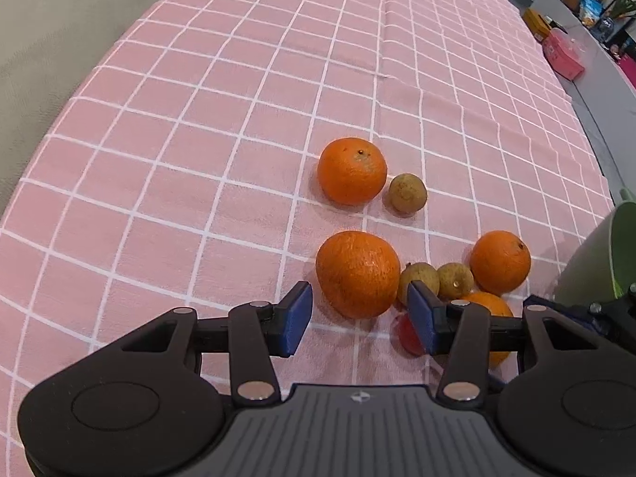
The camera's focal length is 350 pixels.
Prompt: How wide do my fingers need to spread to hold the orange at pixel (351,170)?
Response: 42 mm.

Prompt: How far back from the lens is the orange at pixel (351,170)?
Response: 203 mm.

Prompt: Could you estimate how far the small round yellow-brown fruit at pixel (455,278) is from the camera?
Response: 205 mm.

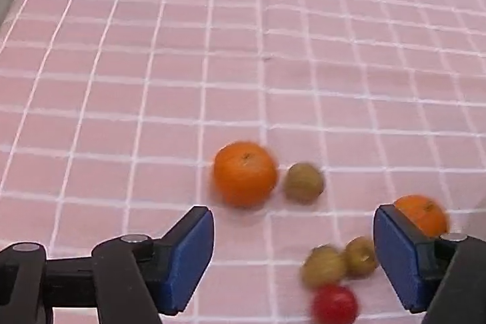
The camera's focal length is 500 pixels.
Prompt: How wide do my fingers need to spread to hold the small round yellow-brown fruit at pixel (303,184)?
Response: 28 mm.

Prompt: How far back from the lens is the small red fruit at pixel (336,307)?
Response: 264 mm.

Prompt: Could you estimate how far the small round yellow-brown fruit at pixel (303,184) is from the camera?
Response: 328 mm.

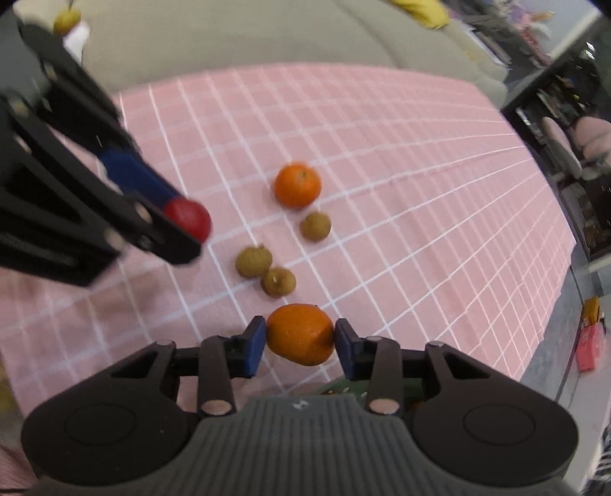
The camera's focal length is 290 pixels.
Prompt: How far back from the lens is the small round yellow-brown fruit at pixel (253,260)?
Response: 218 mm.

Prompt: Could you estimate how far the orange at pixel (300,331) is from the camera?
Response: 141 mm.

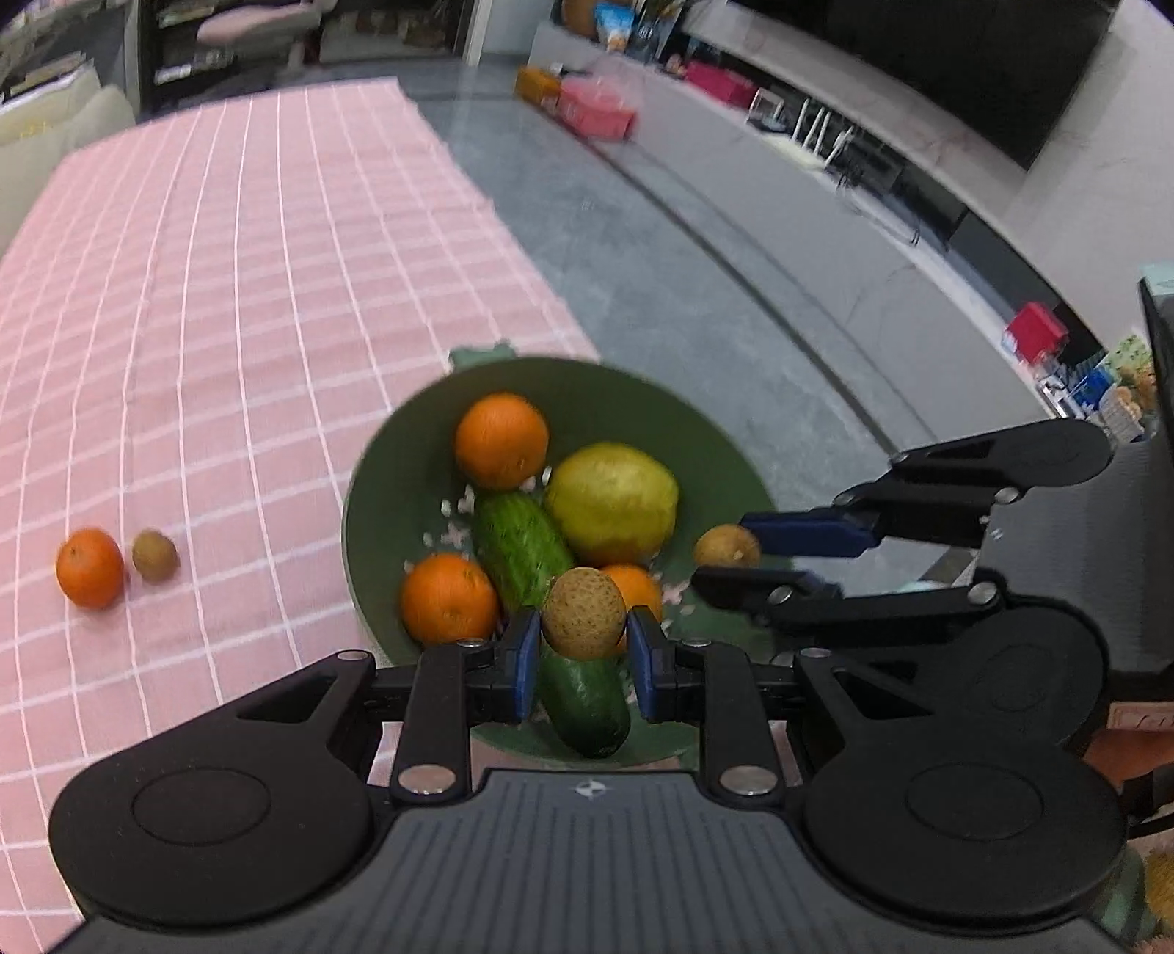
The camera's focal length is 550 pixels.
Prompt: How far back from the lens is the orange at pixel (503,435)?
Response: 252 mm.

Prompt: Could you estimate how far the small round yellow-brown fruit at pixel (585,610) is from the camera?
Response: 146 mm.

